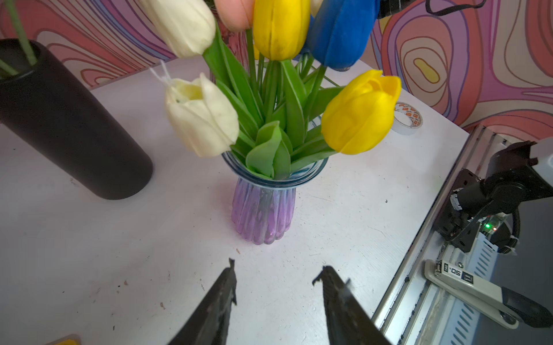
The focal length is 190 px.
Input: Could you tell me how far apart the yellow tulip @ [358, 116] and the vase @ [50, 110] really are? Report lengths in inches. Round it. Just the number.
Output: 12
